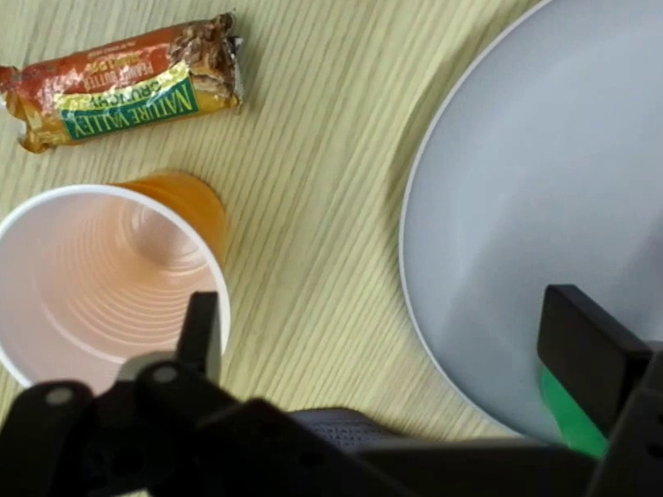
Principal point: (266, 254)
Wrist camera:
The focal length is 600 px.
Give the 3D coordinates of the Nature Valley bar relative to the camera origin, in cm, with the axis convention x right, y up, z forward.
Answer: (-7.0, 8.0, 28.6)
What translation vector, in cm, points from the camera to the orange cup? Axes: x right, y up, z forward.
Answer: (-8.3, -1.2, 29.7)
